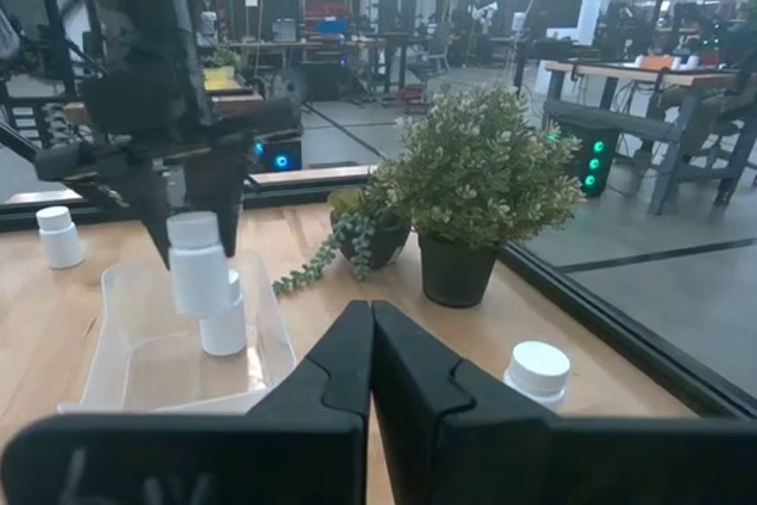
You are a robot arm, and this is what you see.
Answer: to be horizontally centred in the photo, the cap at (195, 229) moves right.
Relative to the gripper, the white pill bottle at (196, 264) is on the left.
